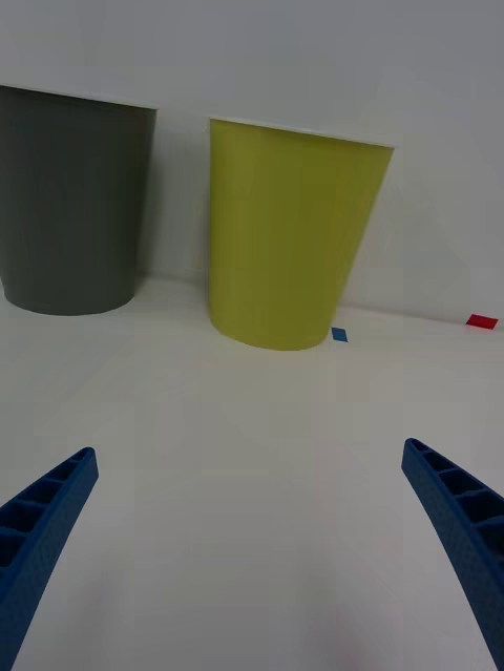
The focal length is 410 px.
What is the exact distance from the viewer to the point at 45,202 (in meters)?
0.406

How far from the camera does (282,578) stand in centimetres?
23.6

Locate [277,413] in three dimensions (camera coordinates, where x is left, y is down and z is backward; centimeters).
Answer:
(-2.3, 7.0, -37.3)

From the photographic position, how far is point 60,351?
1.346 ft

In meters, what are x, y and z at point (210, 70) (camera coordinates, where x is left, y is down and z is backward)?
(0.050, -0.322, -0.497)

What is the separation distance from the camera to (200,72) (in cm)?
49.9

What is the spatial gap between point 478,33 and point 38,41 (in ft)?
1.688

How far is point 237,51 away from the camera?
0.486 metres

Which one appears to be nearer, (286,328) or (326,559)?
(326,559)

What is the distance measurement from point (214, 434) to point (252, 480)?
55mm

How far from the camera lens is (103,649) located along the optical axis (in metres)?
0.192

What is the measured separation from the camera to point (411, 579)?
0.247 meters

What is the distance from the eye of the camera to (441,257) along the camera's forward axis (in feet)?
1.965

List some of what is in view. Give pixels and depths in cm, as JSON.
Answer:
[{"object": "gray bin", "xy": [74, 197], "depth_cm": 41.2}, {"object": "light green bin", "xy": [285, 234], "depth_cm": 40.4}]

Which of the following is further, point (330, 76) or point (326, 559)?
point (330, 76)

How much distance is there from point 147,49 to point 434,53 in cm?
33.9

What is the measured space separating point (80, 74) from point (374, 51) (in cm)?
35.7
